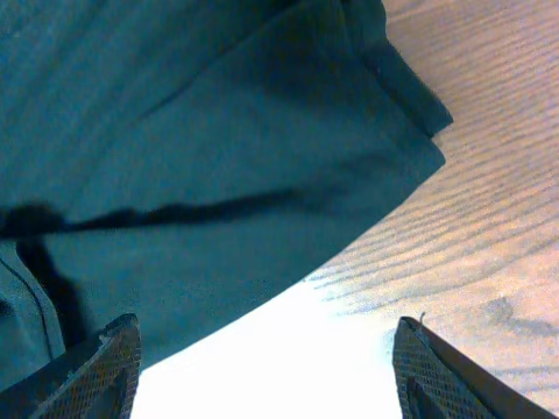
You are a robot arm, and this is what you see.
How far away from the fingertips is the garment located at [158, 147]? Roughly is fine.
roughly 0.17 m

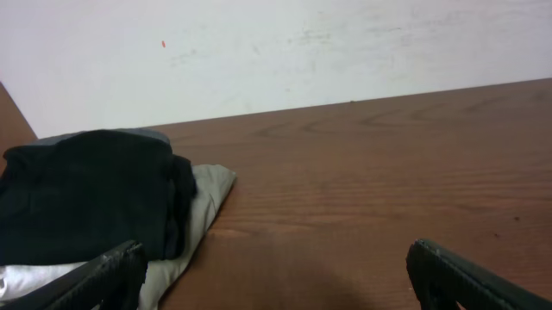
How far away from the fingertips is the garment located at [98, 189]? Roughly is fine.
roughly 0.23 m

